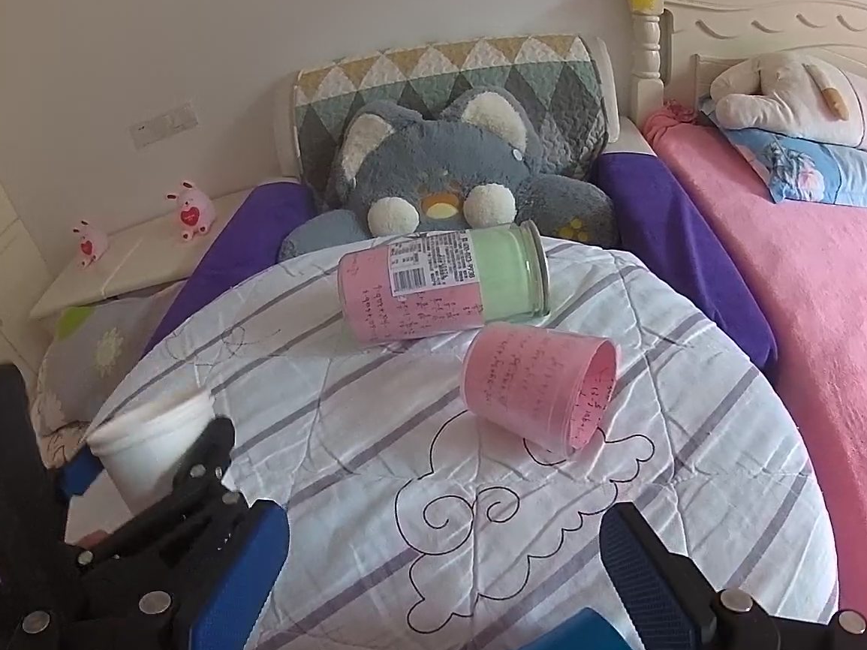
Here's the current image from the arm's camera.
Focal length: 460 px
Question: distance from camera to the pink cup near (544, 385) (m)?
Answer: The depth is 0.222 m.

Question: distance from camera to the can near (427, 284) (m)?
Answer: The depth is 0.283 m.

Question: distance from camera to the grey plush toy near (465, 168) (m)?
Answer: The depth is 0.779 m.

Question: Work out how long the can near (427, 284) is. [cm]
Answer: Around 13.3 cm, longest side.

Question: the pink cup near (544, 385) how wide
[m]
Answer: Around 0.059 m, I'd say.

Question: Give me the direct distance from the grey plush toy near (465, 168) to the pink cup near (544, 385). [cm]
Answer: Around 68.4 cm, point to point.

